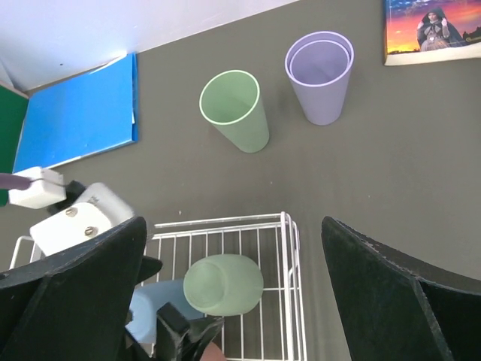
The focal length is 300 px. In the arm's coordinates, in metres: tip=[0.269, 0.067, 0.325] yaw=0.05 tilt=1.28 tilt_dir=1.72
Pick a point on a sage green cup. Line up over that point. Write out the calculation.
Sage green cup: at (222, 283)
Spot straight below the gripper: (302, 275)
Gap right in the picture: about -0.066 m
Gap up in the picture: about -0.019 m
Picture right, in the arm's axes = (cos(yaw), sin(yaw)) = (cos(0.05), sin(0.05)) = (0.999, 0.050)
Picture up, in the arm's axes = (-sin(yaw), cos(yaw)) = (-0.050, 0.999)
Move = gap right * picture right + gap up * picture up = -0.066 * (0.999, 0.050) + (-0.019) * (-0.050, 0.999) = (-0.065, -0.022) m
New position = tip + move = (0.269, 0.067) + (-0.065, -0.022) = (0.204, 0.045) m
Distance to move = sqrt((-0.065)^2 + (-0.022)^2) = 0.069 m
Lined up already (within 0.02 m)? 0.069 >= 0.02, so no
